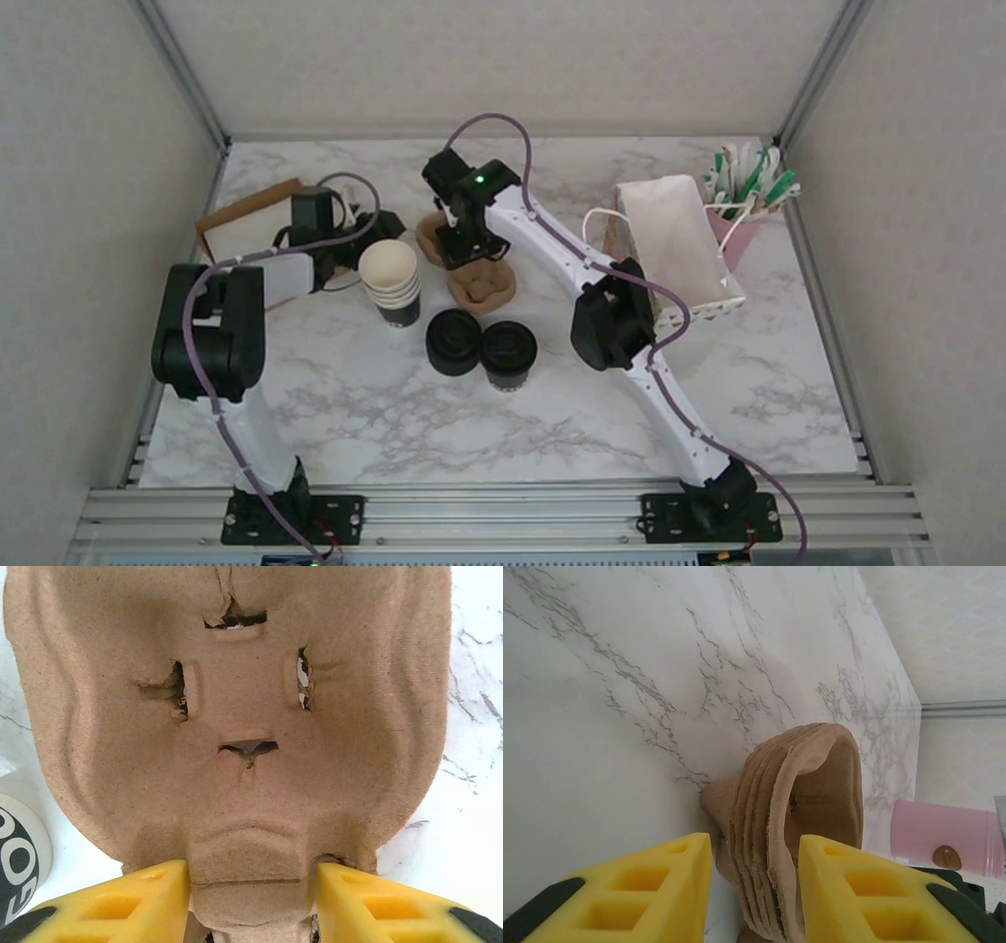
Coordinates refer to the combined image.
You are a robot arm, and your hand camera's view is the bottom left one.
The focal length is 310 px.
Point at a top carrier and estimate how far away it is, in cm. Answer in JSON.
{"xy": [236, 723], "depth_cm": 12.0}
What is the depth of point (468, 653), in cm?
12.8
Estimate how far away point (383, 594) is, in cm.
7.6
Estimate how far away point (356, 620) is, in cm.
8.5
